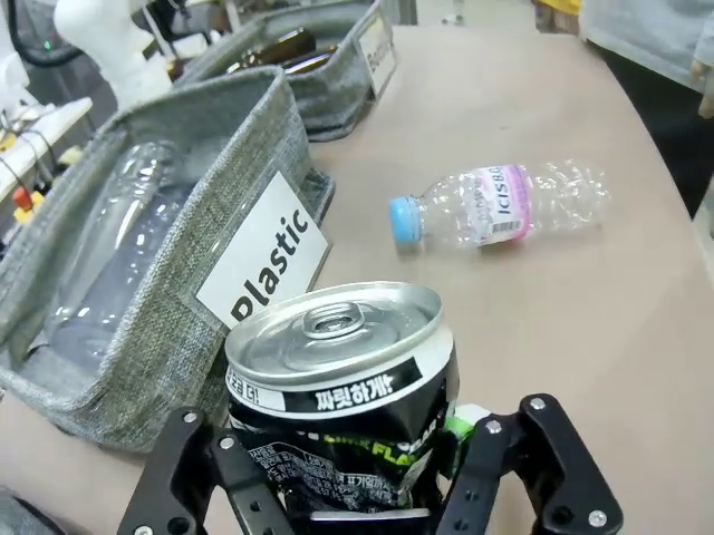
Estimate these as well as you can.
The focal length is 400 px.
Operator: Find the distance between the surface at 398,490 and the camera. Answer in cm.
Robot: I'd say 9.9 centimetres.
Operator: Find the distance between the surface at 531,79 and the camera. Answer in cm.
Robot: I'd say 47.3 centimetres.
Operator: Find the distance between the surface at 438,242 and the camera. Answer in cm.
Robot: I'd say 29.5 centimetres.
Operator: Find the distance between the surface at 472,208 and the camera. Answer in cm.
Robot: I'd say 26.8 centimetres.
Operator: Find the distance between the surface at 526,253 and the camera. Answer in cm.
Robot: I'd say 28.6 centimetres.
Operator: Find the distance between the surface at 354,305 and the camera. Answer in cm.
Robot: I'd say 11.9 centimetres.
